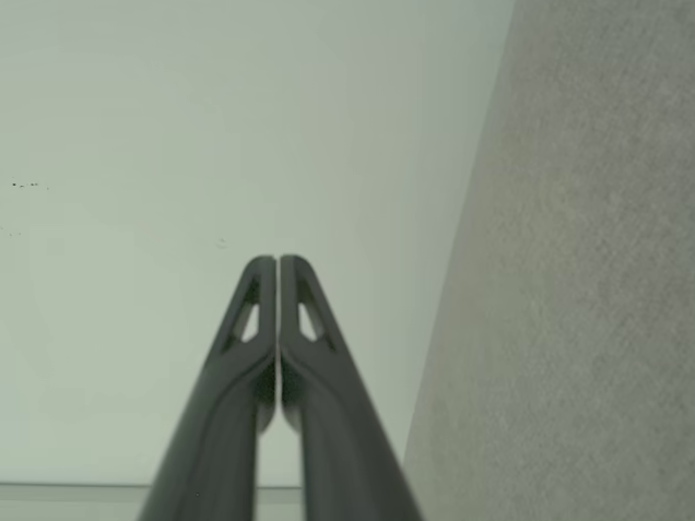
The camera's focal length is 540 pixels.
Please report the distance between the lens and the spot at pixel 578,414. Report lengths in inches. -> 10.3 in
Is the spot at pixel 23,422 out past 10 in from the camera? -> Yes
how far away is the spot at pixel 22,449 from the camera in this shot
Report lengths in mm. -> 858 mm
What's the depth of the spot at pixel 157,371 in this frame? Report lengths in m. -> 0.775 m
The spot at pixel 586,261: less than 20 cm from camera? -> No
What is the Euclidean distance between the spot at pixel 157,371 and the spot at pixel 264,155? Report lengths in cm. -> 37.7 cm
